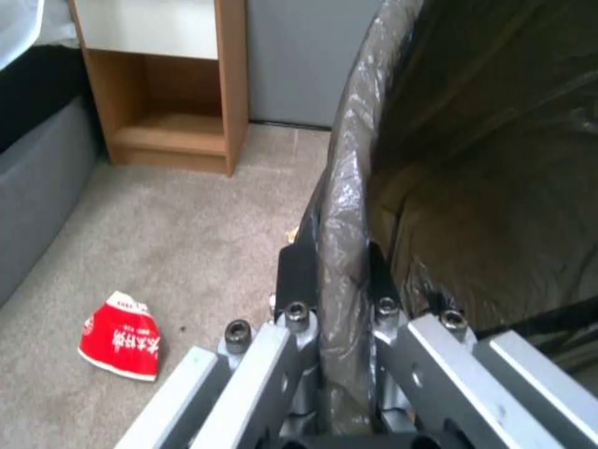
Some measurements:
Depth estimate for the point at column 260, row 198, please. 925 millimetres
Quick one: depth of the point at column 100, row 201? 876 millimetres
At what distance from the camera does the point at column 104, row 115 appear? 928 millimetres
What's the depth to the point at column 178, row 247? 780 millimetres
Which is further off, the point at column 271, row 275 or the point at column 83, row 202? the point at column 83, row 202
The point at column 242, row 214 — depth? 873 millimetres
